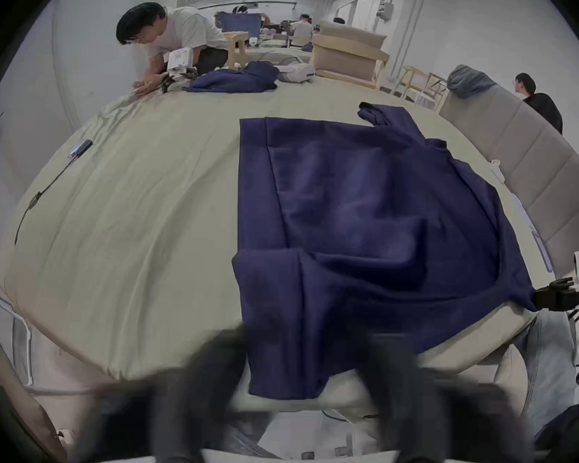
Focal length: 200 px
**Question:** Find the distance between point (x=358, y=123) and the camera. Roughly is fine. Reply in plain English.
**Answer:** Roughly 44 cm from the viewpoint.

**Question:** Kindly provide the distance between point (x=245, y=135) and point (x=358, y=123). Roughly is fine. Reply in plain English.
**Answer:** That's roughly 30 cm.

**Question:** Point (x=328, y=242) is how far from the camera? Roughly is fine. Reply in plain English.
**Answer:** Somewhere near 21 cm.

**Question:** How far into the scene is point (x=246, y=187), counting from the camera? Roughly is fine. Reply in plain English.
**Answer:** The camera is 26 cm from point (x=246, y=187).

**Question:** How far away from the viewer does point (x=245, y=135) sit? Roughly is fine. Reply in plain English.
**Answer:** Approximately 31 cm.

